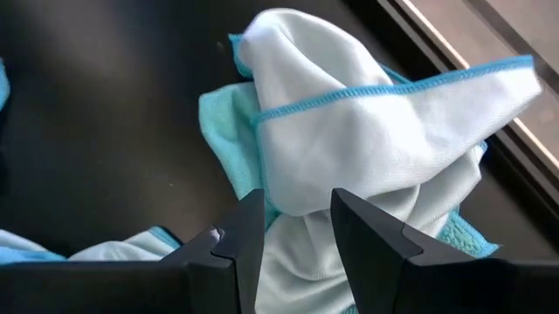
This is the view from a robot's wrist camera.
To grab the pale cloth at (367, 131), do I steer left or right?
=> right
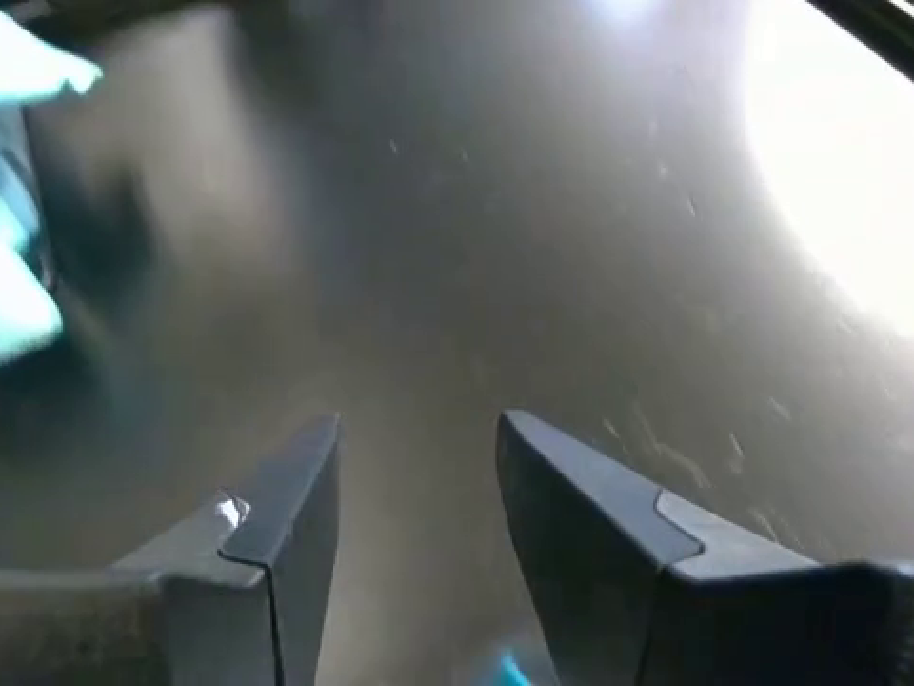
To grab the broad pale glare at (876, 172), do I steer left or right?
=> right
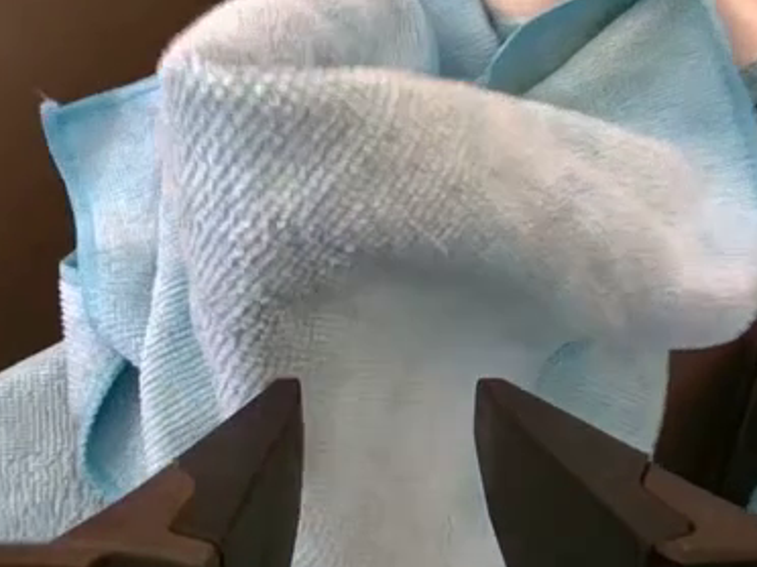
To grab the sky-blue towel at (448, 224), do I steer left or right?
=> right
